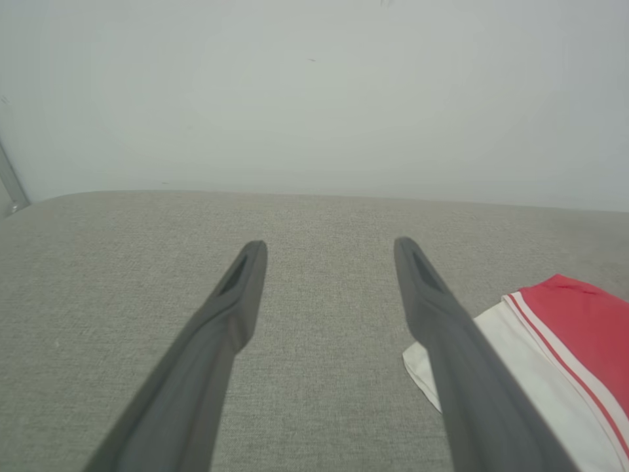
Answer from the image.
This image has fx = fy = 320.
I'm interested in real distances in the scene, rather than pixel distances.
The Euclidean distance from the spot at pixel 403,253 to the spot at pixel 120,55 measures 60 centimeters.
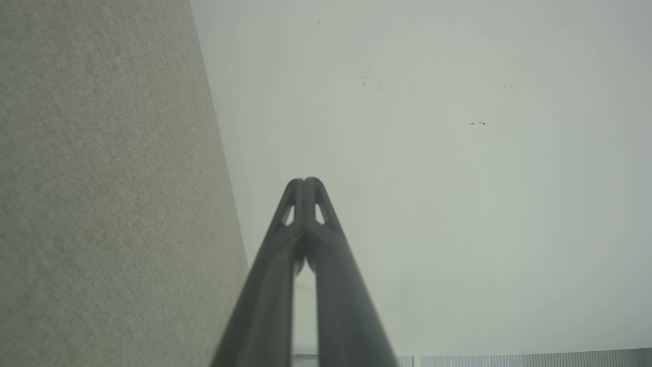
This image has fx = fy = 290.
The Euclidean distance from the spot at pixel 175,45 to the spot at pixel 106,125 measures 13 centimeters.
